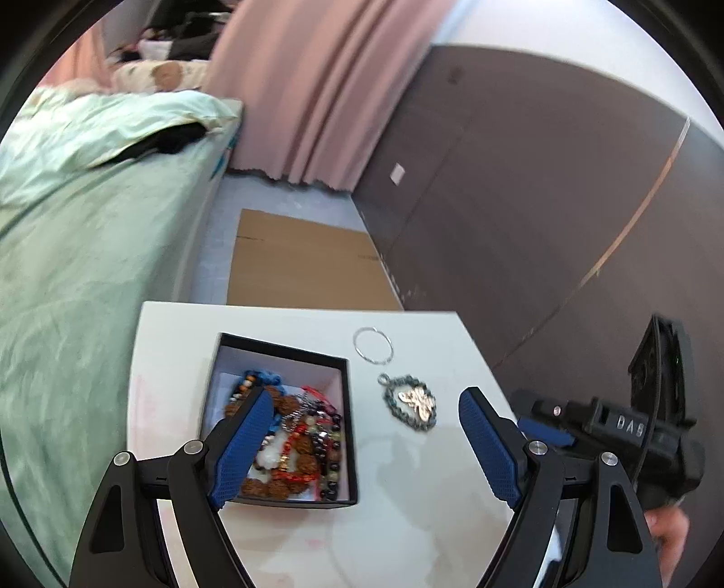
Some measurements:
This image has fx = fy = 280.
Query: Distance between the gold pendant near column 412, row 402 and the spot at column 533, row 160 please
Result: The estimated distance from the spot at column 533, row 160 to the gold pendant near column 412, row 402 is 78.1 cm.
Query: i need the depth for the dark wall near column 521, row 203
Result: Measured from the camera, the dark wall near column 521, row 203 is 67.5 cm away.
Query: Which object, the gold pendant near column 412, row 402 or the white table near column 406, row 521, has more distance to the camera?
Result: Of the gold pendant near column 412, row 402 and the white table near column 406, row 521, the camera is farther from the gold pendant.
Query: Please identify which of the black open box near column 347, row 406 and the spot at column 378, row 99 is nearest the camera.
Result: Between the black open box near column 347, row 406 and the spot at column 378, row 99, the one more in the foreground is the black open box near column 347, row 406.
Query: Can you see whether the spot at column 475, row 236 or the spot at column 183, row 207 is farther from the camera?
Result: Between the spot at column 475, row 236 and the spot at column 183, row 207, the object deeper in the scene is the spot at column 475, row 236.
Query: The spot at column 533, row 160 and the spot at column 194, row 116: which of them is farther from the lens?
Result: Of the spot at column 533, row 160 and the spot at column 194, row 116, the more distant from the viewpoint is the spot at column 533, row 160.
Query: Depth estimate for the spot at column 484, row 320, please.
Result: From where the picture was taken, the spot at column 484, row 320 is about 78.2 cm away.
Query: Along the viewing direction, how far away is the spot at column 421, row 389?
Result: In camera coordinates, the spot at column 421, row 389 has a depth of 30.3 cm.
